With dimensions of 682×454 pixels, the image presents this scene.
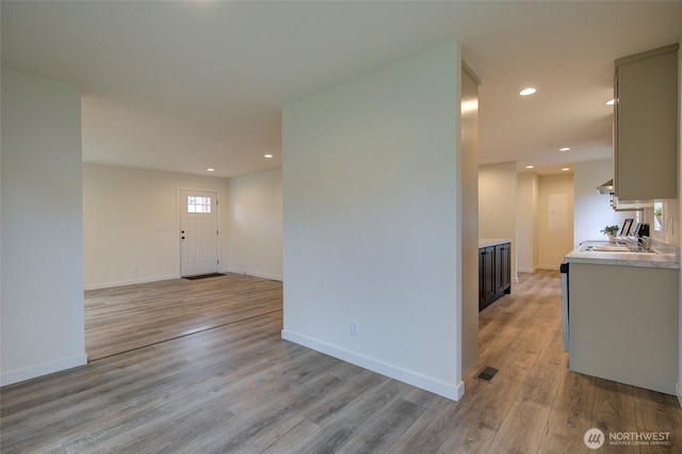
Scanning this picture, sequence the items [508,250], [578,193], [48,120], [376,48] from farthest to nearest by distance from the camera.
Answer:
[578,193]
[508,250]
[48,120]
[376,48]

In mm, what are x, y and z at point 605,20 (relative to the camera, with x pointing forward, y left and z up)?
(2012, -1670, 1300)

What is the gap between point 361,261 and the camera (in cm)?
285

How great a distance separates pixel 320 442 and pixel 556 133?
4.88 m

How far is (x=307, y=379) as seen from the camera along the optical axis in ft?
8.55

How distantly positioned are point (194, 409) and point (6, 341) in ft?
5.70

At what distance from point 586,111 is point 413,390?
362 cm

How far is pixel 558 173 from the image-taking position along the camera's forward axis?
831 cm

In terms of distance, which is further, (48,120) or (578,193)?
(578,193)

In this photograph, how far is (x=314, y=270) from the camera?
3.25 m

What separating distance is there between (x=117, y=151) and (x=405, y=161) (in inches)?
205

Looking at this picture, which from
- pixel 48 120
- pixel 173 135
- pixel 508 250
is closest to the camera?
pixel 48 120

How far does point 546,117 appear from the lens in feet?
12.6

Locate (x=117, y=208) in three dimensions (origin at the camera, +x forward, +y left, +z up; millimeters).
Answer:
(6672, 4669, 390)

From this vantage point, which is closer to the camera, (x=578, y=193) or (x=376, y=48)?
(x=376, y=48)

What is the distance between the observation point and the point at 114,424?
2.05 m

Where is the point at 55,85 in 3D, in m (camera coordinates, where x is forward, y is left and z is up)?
(2.82, 2.52, 1.25)

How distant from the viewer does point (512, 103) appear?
340 centimetres

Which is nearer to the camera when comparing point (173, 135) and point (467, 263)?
point (467, 263)

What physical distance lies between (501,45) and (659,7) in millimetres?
838

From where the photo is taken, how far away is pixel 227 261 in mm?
8641

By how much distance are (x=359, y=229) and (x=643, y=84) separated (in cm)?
245

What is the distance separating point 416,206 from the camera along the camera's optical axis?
246 centimetres
